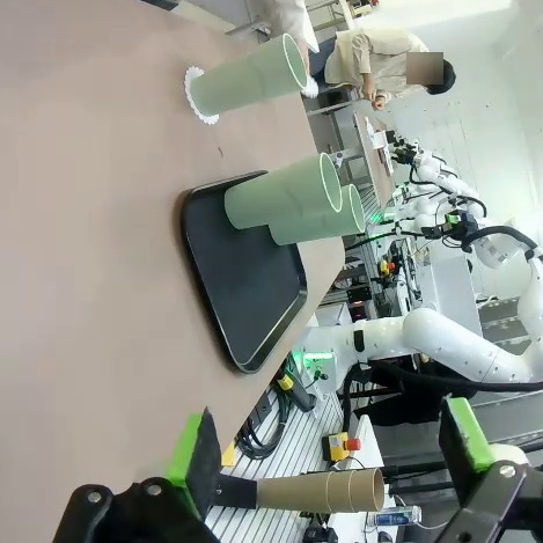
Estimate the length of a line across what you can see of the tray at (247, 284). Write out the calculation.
Actual size ~ 26.5 cm
Edges: (217, 183), (276, 349)
Size in the image = sqrt((276 - 217)**2 + (349 - 183)**2) = 176 px
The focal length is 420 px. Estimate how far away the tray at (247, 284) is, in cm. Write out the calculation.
Depth = focal length * actual size / size in the image = 420 * 26.5 / 176 = 63.2 cm
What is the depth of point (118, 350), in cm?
35.6
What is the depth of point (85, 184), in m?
0.347
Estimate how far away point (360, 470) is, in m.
0.732
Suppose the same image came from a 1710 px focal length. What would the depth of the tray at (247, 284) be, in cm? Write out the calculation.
Depth = focal length * actual size / size in the image = 1710 * 26.5 / 176 = 257.5 cm
